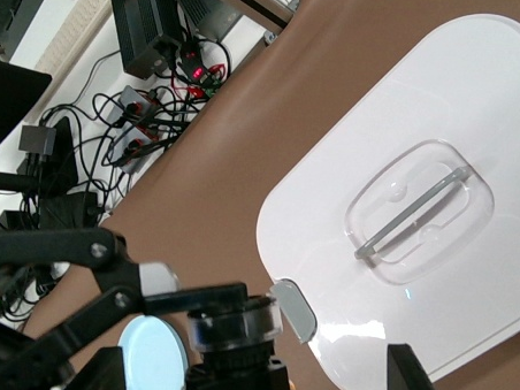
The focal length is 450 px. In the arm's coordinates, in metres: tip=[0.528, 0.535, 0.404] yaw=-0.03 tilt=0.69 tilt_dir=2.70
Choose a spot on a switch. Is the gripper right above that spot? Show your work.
Switch: at (245, 380)
Going straight down, the gripper lands at: (256, 353)
Error right in the image: about 0.014 m, after correcting for the viewing angle (in raw pixels, the point is left of the landing spot)
Error up in the image: about -0.003 m
Image right, in the arm's axes = (cos(yaw), sin(yaw)) = (cos(-0.03), sin(-0.03)) = (1.000, -0.030)
Image up, in the arm's axes = (-sin(yaw), cos(yaw)) = (0.030, 1.000)
Move = error right * image right + error up * image up = 0.014 * (1.000, -0.030) + (-0.003) * (0.030, 1.000) = (0.014, -0.003) m
Target = tip + move = (0.528, 0.535) + (0.014, -0.003) = (0.542, 0.532) m
Distance to move = sqrt(0.014^2 + (-0.003)^2) = 0.014 m
Lined up (within 0.02 m)? 0.014 < 0.02, so yes
